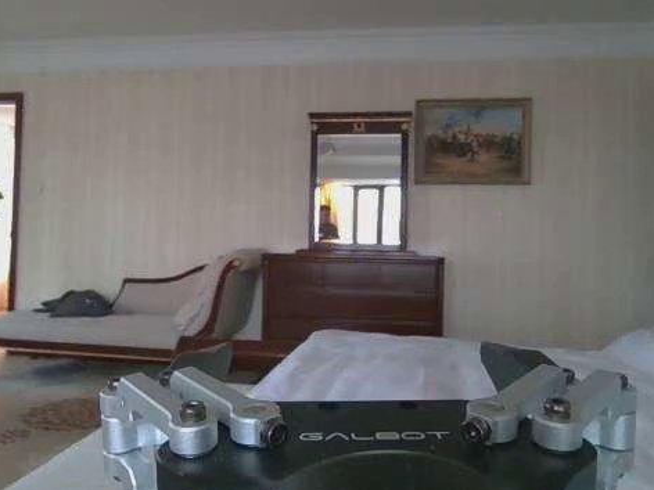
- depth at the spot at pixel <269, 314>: 356 centimetres
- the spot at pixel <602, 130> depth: 371 centimetres
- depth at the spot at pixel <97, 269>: 418 centimetres
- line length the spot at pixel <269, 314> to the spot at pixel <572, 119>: 246 centimetres
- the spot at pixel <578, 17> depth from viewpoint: 357 centimetres
